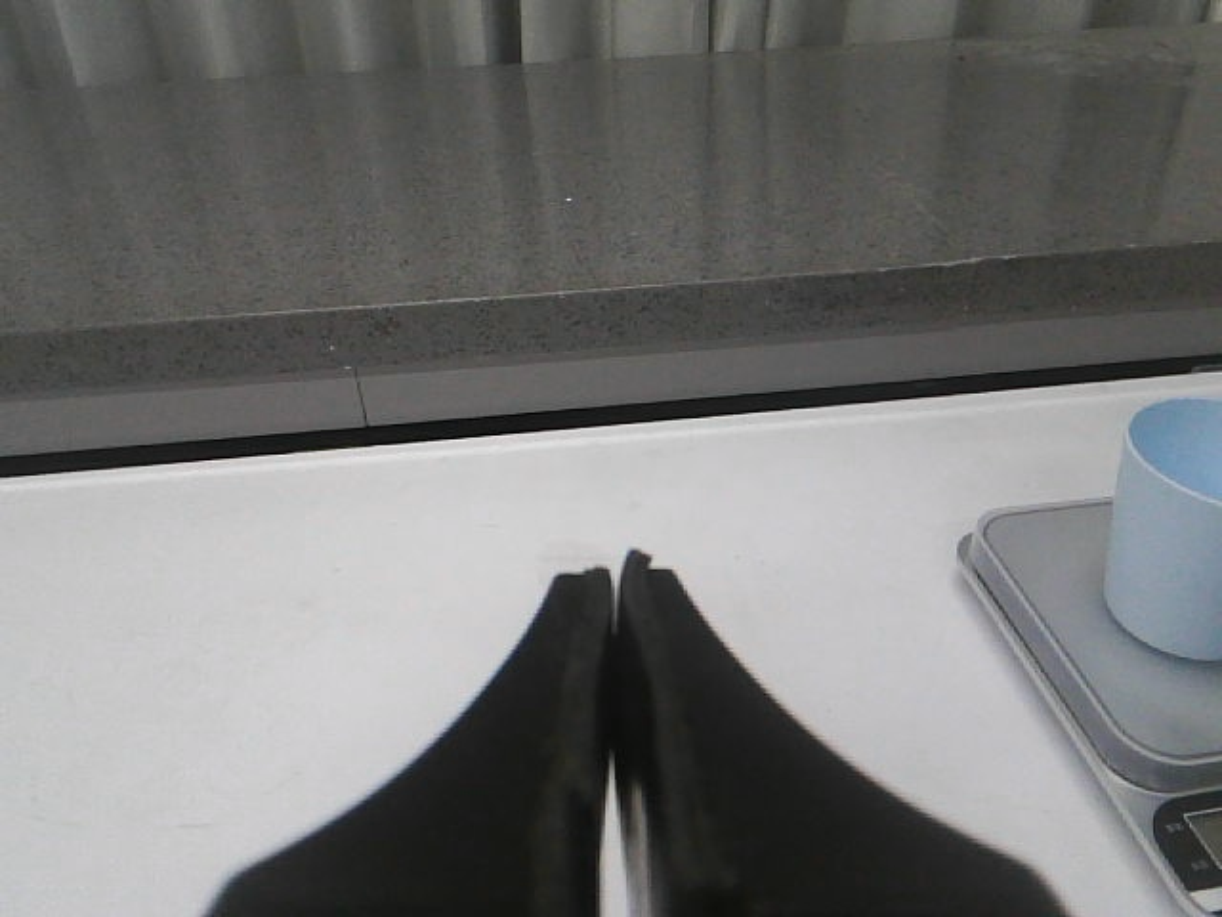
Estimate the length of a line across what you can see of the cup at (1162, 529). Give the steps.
Physical size: about 9.5 cm
Edge pixels: (1162, 402), (1162, 648)
Size in pixels = 648 - 402 = 246 px
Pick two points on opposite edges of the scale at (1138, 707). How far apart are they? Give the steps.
Physical size: about 5.4 cm
Edge pixels: (1071, 735), (1187, 660)
Size in pixels = sqrt((1187 - 1071)^2 + (735 - 660)^2) = 138 px
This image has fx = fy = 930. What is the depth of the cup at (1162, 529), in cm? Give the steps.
Distance = focal length * physical size / size in pixels = 930 * 9.5 / 246 = 35.9 cm
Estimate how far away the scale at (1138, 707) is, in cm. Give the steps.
Distance = focal length * physical size / size in pixels = 930 * 5.4 / 138 = 36.4 cm
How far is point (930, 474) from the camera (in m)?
0.54
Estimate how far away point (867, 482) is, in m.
0.54
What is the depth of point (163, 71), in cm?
106.6
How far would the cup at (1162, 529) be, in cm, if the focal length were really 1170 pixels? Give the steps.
Distance = focal length * physical size / size in pixels = 1170 * 9.5 / 246 = 45.2 cm
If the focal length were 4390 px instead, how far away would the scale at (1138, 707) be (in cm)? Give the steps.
Distance = focal length * physical size / size in pixels = 4390 * 5.4 / 138 = 171.8 cm
